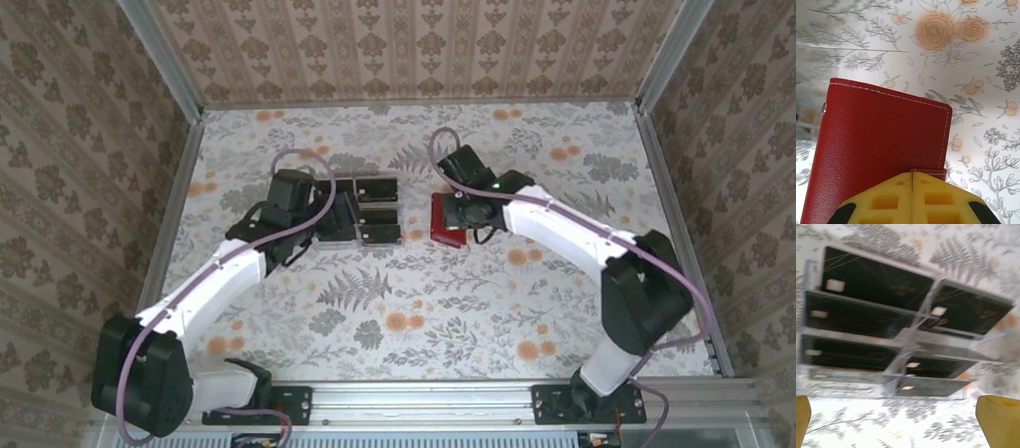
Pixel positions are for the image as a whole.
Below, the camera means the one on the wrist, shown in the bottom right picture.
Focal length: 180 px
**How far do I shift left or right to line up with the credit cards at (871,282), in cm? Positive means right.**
-2.1

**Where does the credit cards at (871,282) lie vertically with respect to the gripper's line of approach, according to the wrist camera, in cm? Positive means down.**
-4.8

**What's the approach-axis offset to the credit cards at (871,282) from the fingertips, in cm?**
7.5

